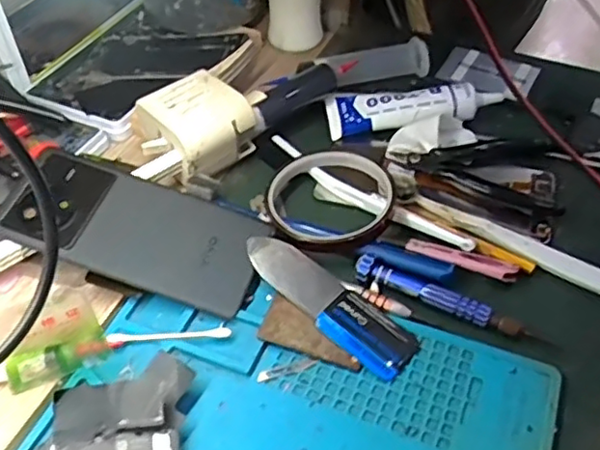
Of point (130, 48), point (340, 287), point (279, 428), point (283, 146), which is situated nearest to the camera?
point (279, 428)

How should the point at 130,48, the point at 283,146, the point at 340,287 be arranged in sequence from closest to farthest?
the point at 340,287 < the point at 283,146 < the point at 130,48

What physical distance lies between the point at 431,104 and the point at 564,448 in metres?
0.264

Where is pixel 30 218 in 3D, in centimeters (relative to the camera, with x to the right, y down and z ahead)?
(-16.8, -0.4, 39.7)

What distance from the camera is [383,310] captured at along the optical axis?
38.0cm

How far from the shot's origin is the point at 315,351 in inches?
14.11

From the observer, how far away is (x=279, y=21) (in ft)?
1.896

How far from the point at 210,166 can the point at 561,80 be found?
349 millimetres

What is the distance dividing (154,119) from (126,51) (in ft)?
0.543

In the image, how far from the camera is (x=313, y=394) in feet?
1.137

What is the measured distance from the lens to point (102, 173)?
1.380 ft

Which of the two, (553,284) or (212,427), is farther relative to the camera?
(553,284)

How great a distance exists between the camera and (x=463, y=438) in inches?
12.97

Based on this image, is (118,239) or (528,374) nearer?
(528,374)

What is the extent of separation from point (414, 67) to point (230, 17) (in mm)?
170

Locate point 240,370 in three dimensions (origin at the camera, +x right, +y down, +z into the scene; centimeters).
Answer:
(-3.3, 8.0, 35.4)

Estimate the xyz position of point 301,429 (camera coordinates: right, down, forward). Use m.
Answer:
(0.001, 0.106, 0.332)

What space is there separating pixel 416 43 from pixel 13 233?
0.360 metres

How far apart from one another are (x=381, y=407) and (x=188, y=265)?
0.143m

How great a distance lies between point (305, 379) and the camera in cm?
35.2

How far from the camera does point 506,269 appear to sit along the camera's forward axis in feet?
1.279

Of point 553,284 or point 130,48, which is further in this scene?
point 130,48

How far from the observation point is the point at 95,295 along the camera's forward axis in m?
0.396
